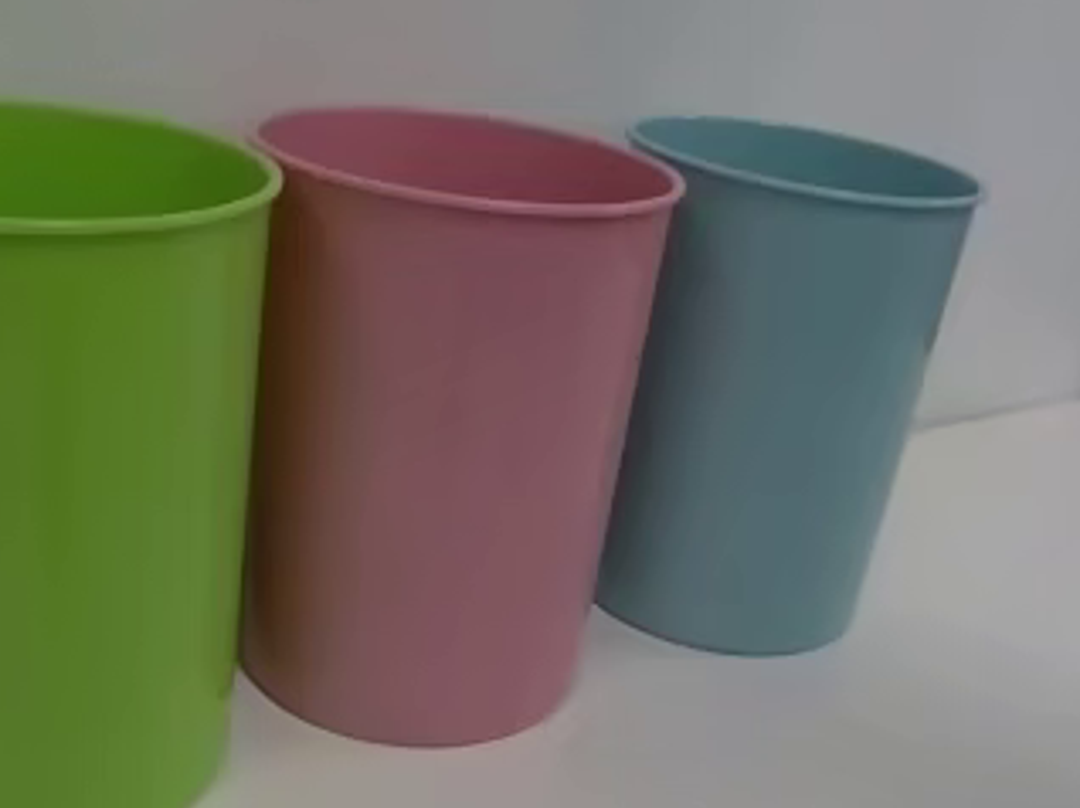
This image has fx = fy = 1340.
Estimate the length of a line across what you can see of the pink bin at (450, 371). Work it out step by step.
Physical size ~ 26.7 cm
Opposite edges: (417, 741), (474, 115)
Size in the image = sqrt((474 - 417)**2 + (741 - 115)**2) = 629 px
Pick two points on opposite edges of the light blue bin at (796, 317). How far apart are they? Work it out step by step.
Physical size ~ 26.4 cm
Opposite edges: (737, 649), (811, 131)
Size in the image = sqrt((811 - 737)**2 + (649 - 131)**2) = 523 px
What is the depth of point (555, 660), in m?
0.558
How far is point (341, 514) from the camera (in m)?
0.496
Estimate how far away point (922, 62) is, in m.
0.765
